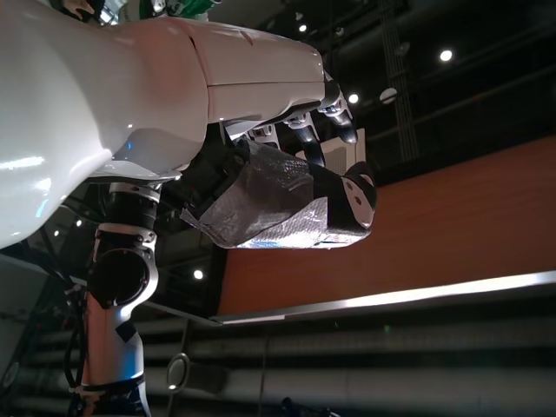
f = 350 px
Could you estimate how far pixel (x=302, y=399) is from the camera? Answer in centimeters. roughly 262.4cm
